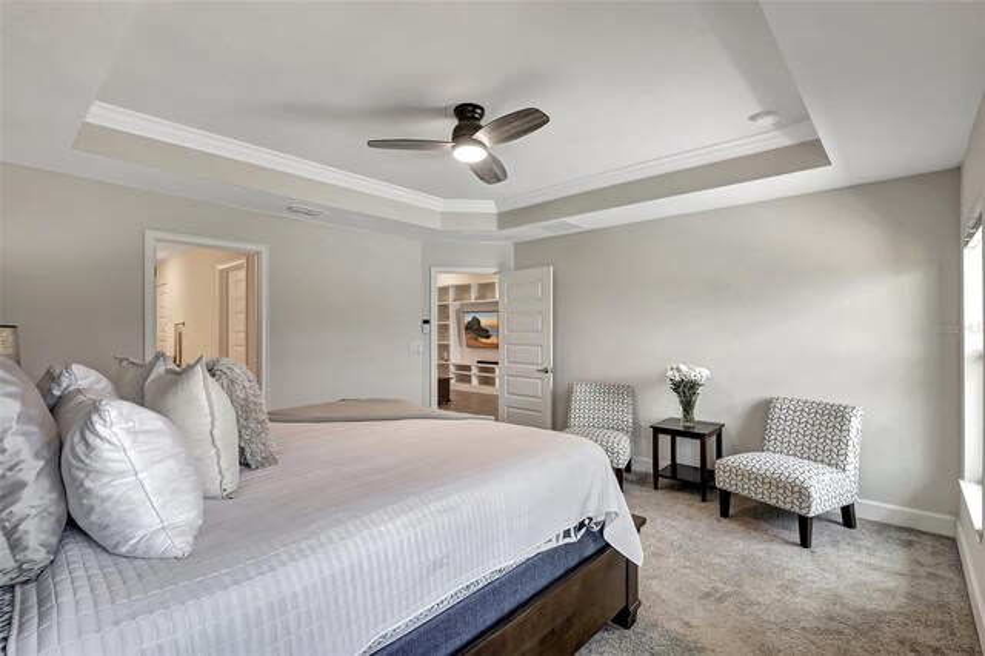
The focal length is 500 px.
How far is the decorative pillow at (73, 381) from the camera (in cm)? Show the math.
Endpoints: (39, 392), (105, 376)
True span ≈ 21.6 cm
Span in pixels = √((105 - 39)² + (392 - 376)²) = 68 px
Distance from the camera = focal length × true span / span in pixels = 500 × 21.6 / 68 = 158.8 cm
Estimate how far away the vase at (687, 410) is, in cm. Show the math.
Endpoints: (688, 397), (688, 428)
True span ≈ 25.0 cm
Span in pixels = 428 - 397 = 31 px
Distance from the camera = focal length × true span / span in pixels = 500 × 25.0 / 31 = 403.2 cm
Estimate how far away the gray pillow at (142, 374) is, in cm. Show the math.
Endpoints: (116, 367), (177, 367)
True span ≈ 22.1 cm
Span in pixels = 177 - 116 = 61 px
Distance from the camera = focal length × true span / span in pixels = 500 × 22.1 / 61 = 181.1 cm
